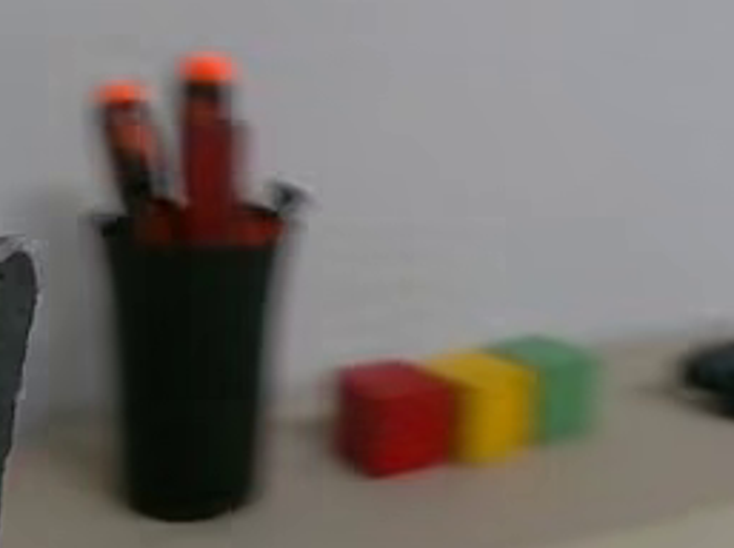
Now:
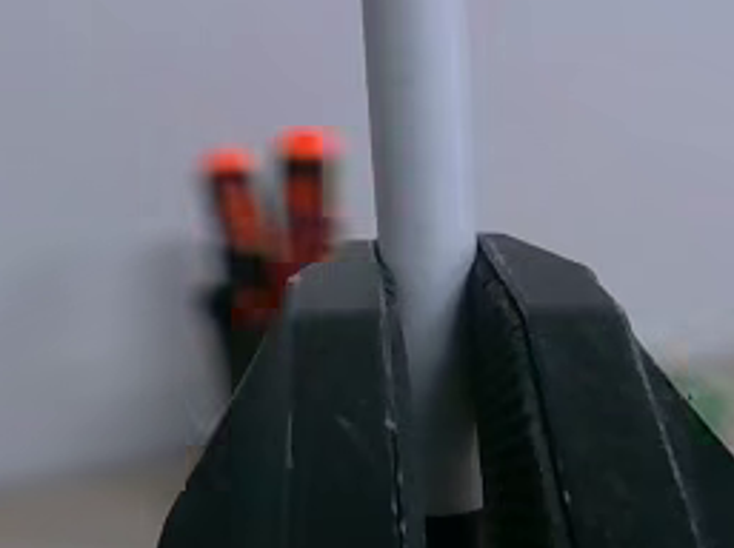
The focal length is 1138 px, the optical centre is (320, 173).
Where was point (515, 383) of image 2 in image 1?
on the gripper
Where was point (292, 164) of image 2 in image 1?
[191, 88]
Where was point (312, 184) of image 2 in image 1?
[210, 108]
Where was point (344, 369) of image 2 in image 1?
on the gripper
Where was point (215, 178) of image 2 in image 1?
[107, 108]
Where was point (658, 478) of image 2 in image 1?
on the gripper
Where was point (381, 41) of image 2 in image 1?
moved
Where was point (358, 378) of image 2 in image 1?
on the gripper
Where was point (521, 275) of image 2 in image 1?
on the gripper
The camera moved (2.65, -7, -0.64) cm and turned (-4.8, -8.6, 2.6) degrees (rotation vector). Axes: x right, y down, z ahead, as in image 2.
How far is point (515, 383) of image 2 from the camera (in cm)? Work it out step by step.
Match in image 1: it moves with the camera, so can't triangulate
Depth ≈ 7.2 cm
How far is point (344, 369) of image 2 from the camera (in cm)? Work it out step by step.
Match in image 1: it moves with the camera, so can't triangulate
Depth ≈ 7.3 cm
